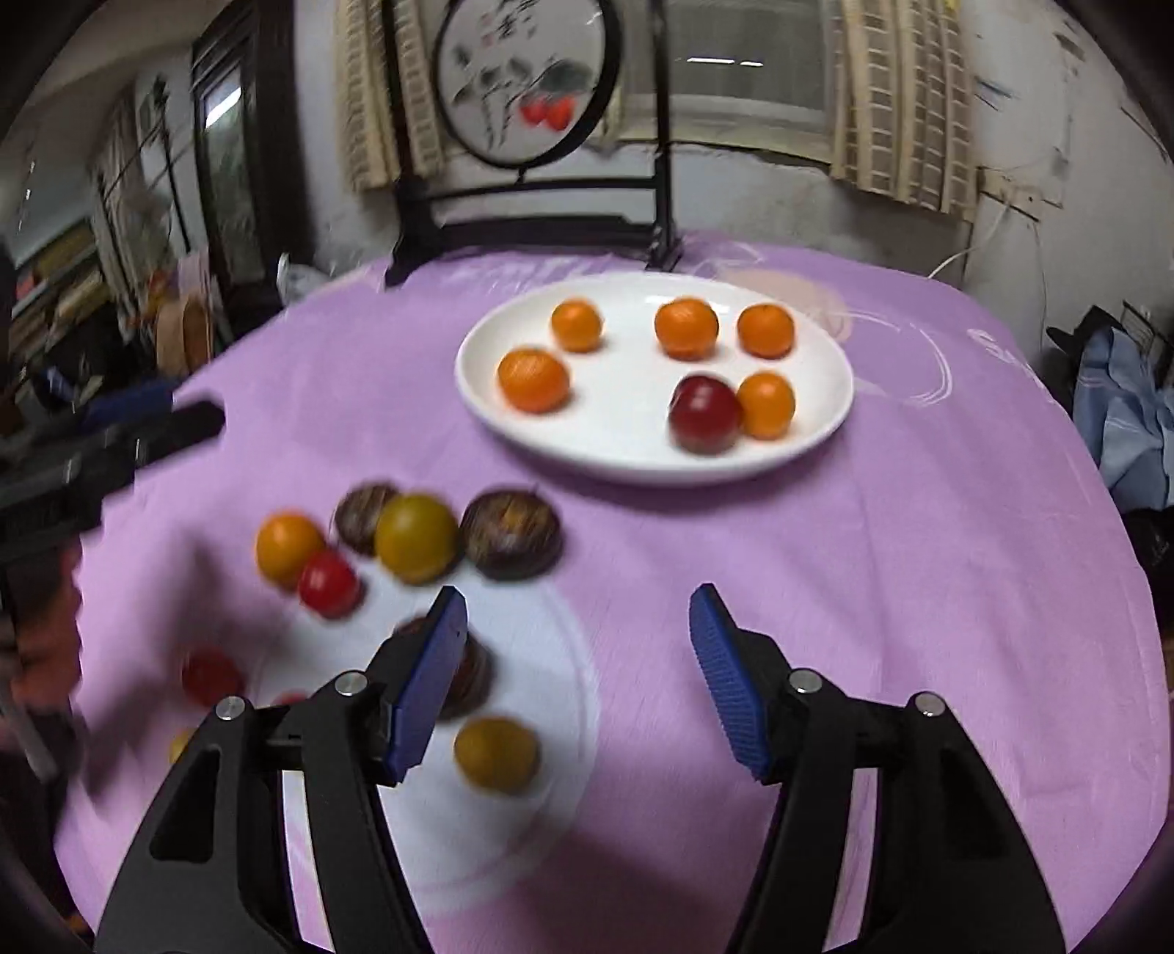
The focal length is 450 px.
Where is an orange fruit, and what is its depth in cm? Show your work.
Position in the image: (536, 382)
Opposite edges: (498, 380), (569, 380)
Size in the image = 569 - 498 = 71 px
Real size: about 4.0 cm
Distance from the camera = focal length * real size / size in the image = 450 * 4.0 / 71 = 25.4 cm
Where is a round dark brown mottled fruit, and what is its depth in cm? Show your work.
Position in the image: (511, 531)
Opposite edges: (463, 542), (560, 526)
Size in the image = sqrt((560 - 463)^2 + (542 - 526)^2) = 98 px
Real size: about 4.1 cm
Distance from the camera = focal length * real size / size in the image = 450 * 4.1 / 98 = 18.8 cm
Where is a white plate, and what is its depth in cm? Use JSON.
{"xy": [613, 425], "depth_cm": 25.0}
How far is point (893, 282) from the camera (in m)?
0.39
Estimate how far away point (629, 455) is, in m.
0.23
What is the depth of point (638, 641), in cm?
16.2
